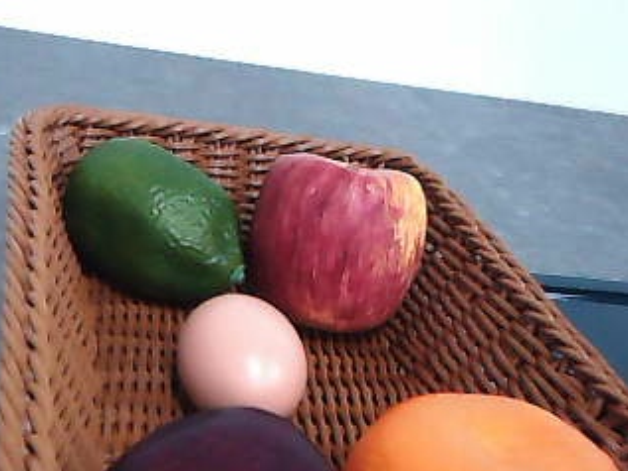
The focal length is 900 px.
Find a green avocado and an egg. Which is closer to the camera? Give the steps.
Green avocado: pixel (151, 222), depth ≈ 35.0 cm
Egg: pixel (244, 357), depth ≈ 29.1 cm
Compare the depths: 29.1 < 35.0
Closer to the camera: egg
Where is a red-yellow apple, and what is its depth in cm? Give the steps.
Location: (335, 244)
Edge pixels: (252, 229), (421, 262)
Span in pixels = √((421 − 252)² + (262 − 229)²) = 172 px
Real span ≈ 6.8 cm
Distance = focal length × real span ÷ span in pixels = 900 × 6.8 ÷ 172 = 35.6 cm
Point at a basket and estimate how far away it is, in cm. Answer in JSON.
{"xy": [50, 394], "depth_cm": 23.2}
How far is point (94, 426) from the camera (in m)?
0.298
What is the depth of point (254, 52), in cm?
73.1
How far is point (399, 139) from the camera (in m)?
0.650
